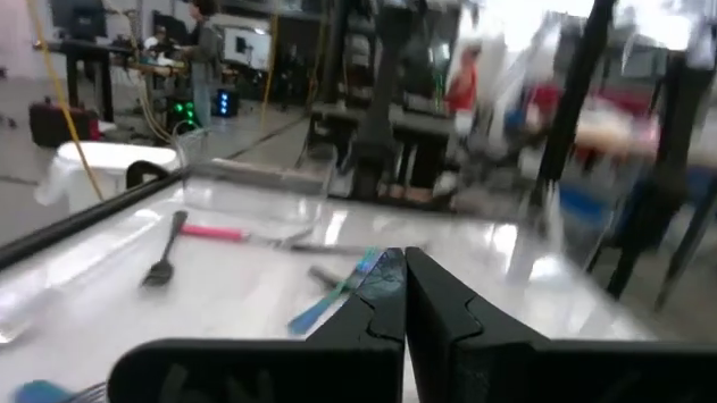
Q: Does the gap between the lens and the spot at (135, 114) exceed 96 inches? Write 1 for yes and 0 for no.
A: 1
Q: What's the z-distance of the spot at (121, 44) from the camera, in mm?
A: 3829
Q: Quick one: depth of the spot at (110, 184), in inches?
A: 61.1
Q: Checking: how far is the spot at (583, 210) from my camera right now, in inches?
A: 95.7
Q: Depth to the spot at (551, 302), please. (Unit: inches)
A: 18.8
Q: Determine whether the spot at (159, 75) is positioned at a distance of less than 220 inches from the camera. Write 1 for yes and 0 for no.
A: 1
